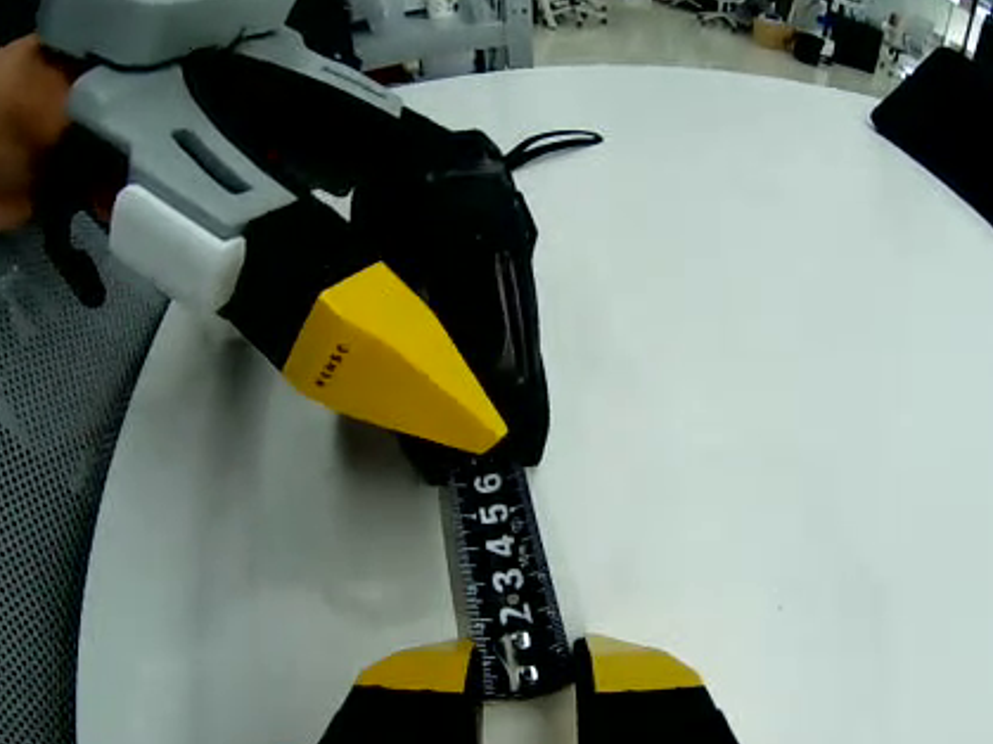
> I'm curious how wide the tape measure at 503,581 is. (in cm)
2 centimetres
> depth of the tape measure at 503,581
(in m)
0.12 metres
